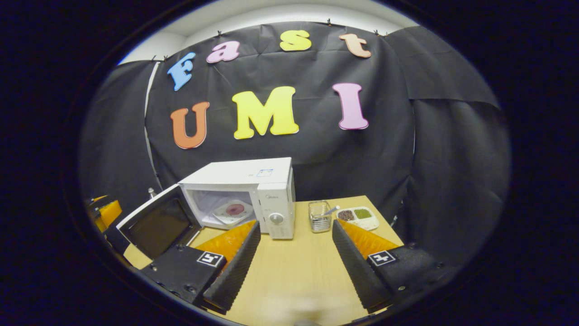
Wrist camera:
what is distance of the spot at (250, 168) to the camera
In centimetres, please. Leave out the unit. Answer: 56.4
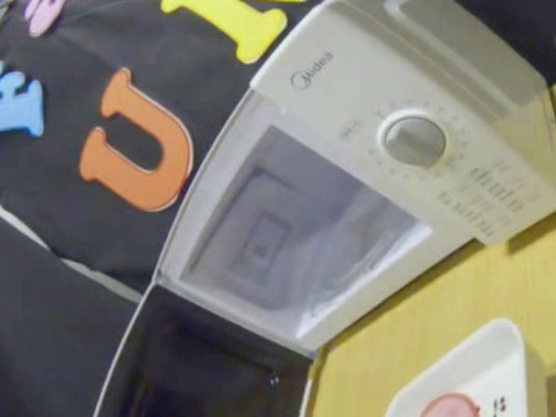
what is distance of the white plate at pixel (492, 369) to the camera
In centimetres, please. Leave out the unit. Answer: 18.7
